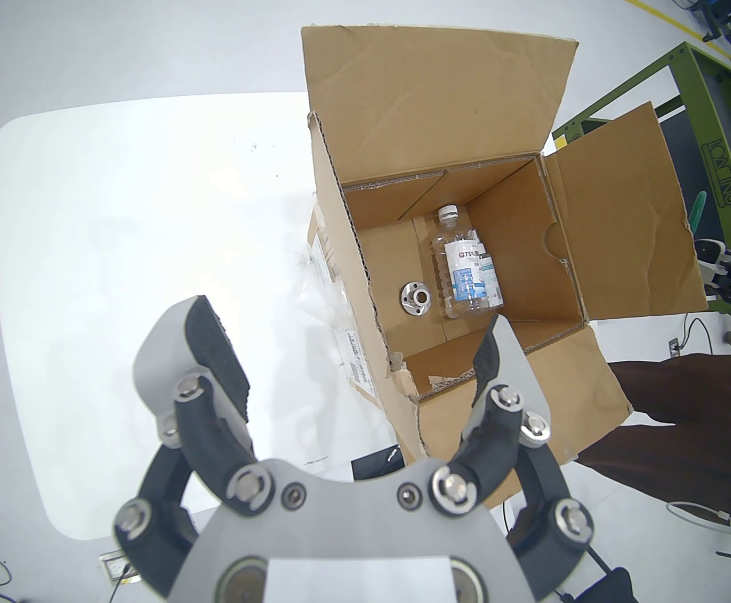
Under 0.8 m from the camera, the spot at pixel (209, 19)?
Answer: No
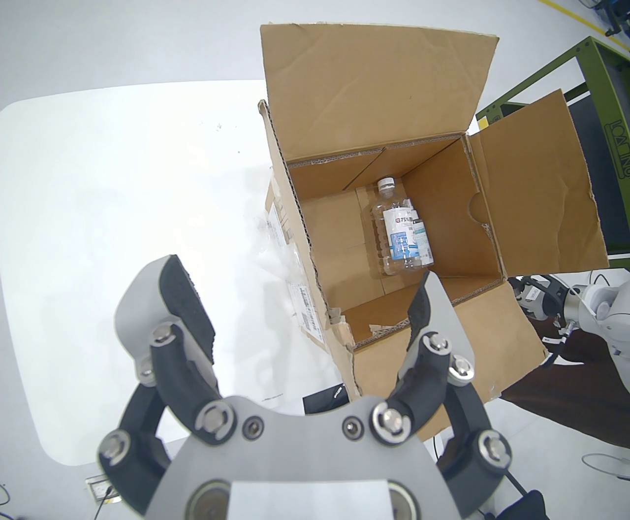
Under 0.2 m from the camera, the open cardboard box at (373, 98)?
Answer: No
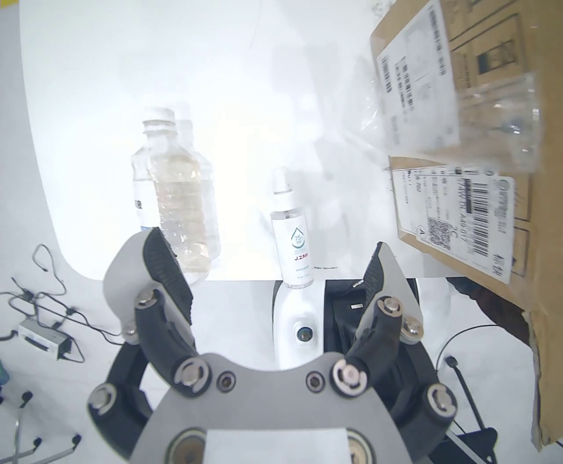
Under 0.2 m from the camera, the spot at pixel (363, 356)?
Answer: Yes
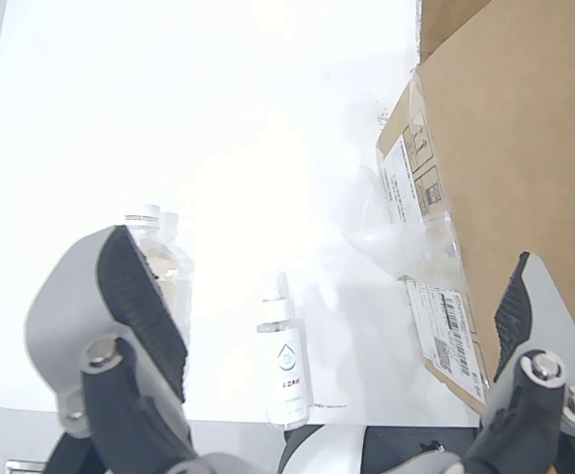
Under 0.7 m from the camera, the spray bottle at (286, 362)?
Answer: Yes
